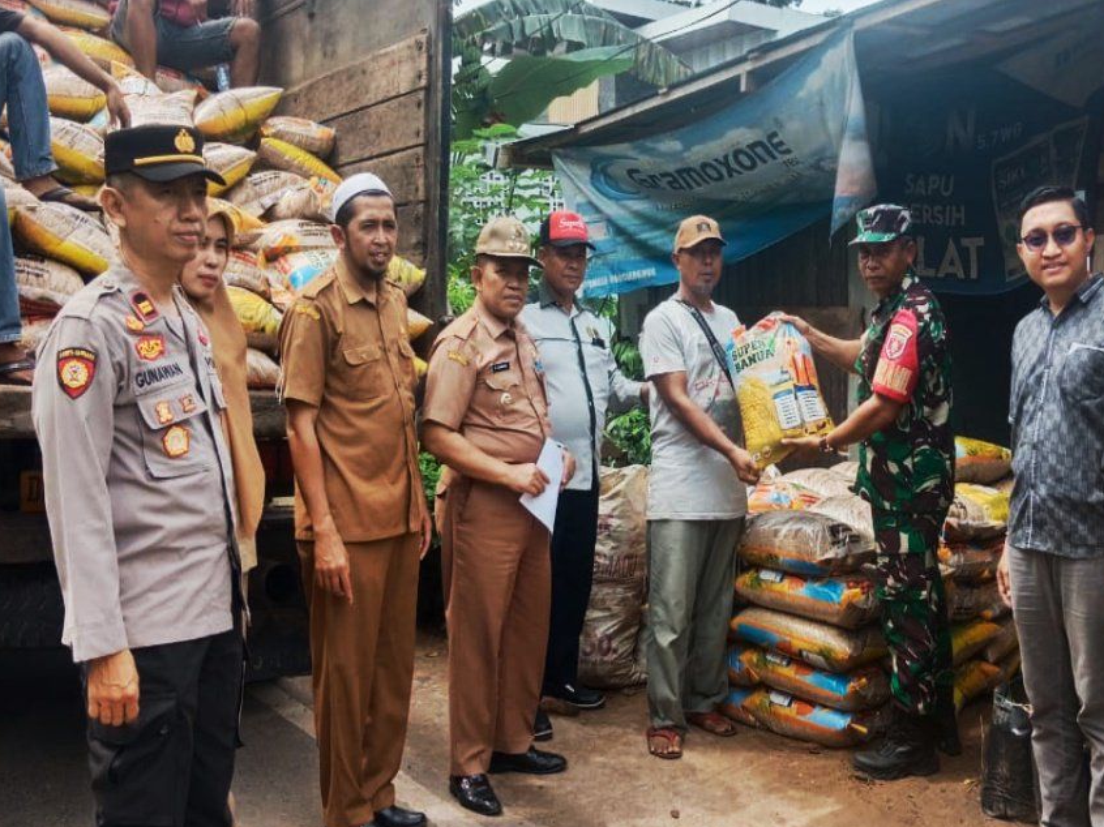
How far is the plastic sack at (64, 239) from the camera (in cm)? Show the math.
Opposite edges: (14, 210), (117, 257)
Real span: about 40.0 cm
Span in pixels = sqrt((117 - 14)^2 + (257 - 210)^2) = 113 px
Focal length: about 1240 px
Depth = focal length * real span / span in pixels = 1240 * 40.0 / 113 = 438.9 cm
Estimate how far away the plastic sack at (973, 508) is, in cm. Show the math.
Opposite edges: (948, 512), (1008, 512)
Real span: about 24.4 cm
Span in pixels = 1008 - 948 = 60 px
Depth = focal length * real span / span in pixels = 1240 * 24.4 / 60 = 504.3 cm
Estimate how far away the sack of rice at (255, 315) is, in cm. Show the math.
Opposite edges: (227, 285), (272, 352)
Real span: about 29.4 cm
Span in pixels = sqrt((272 - 227)^2 + (352 - 285)^2) = 81 px
Depth = focal length * real span / span in pixels = 1240 * 29.4 / 81 = 450.1 cm
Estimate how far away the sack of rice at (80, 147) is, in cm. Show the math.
Opposite edges: (51, 117), (99, 183)
Real span: about 33.5 cm
Span in pixels = sqrt((99 - 51)^2 + (183 - 117)^2) = 82 px
Depth = focal length * real span / span in pixels = 1240 * 33.5 / 82 = 506.6 cm
